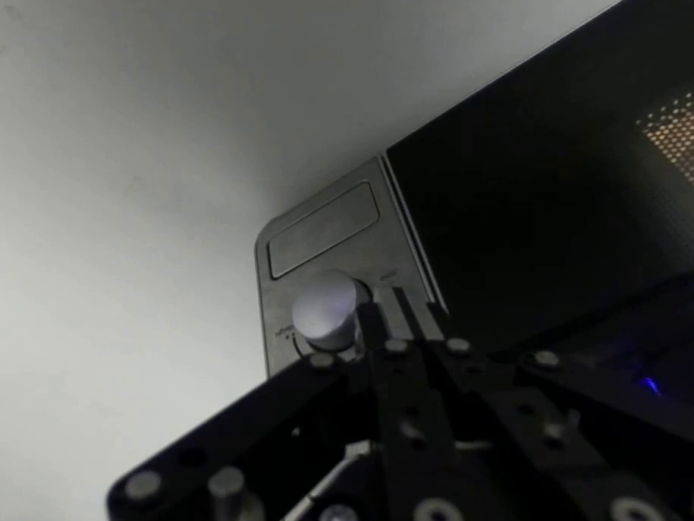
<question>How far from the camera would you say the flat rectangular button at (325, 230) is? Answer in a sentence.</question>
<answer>The flat rectangular button at (325, 230) sits about 24.0 cm away.</answer>
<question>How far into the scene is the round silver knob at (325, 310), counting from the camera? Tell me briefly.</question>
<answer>20.3 cm or so.</answer>
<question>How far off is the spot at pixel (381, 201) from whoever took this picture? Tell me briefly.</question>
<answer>Somewhere near 22.9 cm.</answer>
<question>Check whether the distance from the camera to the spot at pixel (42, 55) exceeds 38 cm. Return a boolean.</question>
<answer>False</answer>
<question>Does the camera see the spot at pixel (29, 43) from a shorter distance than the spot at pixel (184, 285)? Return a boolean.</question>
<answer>True</answer>
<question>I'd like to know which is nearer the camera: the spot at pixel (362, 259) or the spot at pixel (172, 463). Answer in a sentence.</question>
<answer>Pretty sure it's the spot at pixel (172, 463).</answer>
